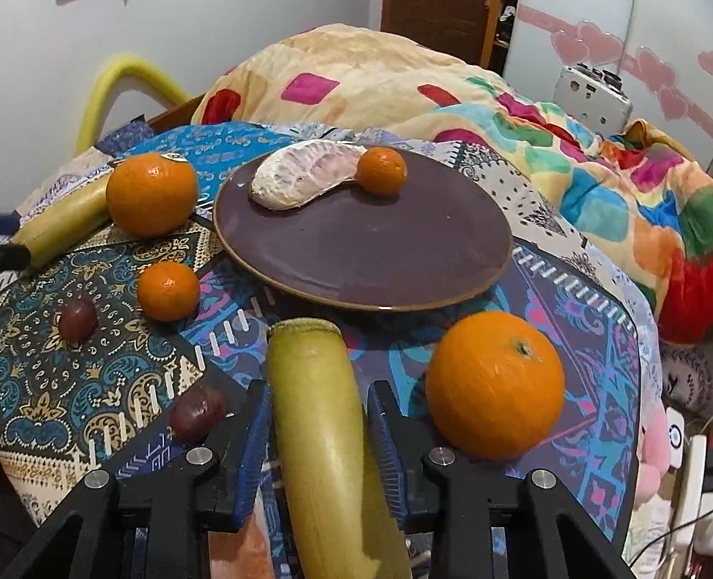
Operator: How far is point (548, 385) from where the picture was taken (centimeters)? Digits only.
Robot: 11.4
Operator: How far is the peeled pomelo segment at (304, 173) from where the picture was taken (centimeters)? Digits only.
Robot: 23.2
Operator: How far is the brown plate at (381, 257) from where the picture was taken (centimeters)? Digits only.
Robot: 20.6
Operator: How far is the small tangerine at (381, 170) from where the picture was taken (centimeters)? Digits only.
Robot: 23.6
Operator: How far is point (411, 425) from where the picture was taken (centimeters)? Digits only.
Robot: 9.1
Operator: How far is point (136, 267) from where the picture was taken (centimeters)? Digits only.
Robot: 18.6
